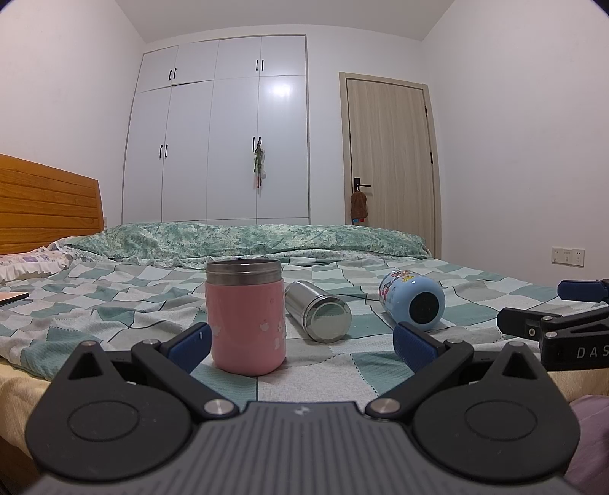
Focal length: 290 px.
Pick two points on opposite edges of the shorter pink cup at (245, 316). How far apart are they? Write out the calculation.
Physical span: about 7.6 cm
Edge pixels: (207, 318), (284, 316)
Apparent span = sqrt((284 - 207)^2 + (318 - 316)^2) = 77 px
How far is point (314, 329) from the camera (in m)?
0.348
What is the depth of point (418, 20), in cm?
195.7
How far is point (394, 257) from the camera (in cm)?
114.2
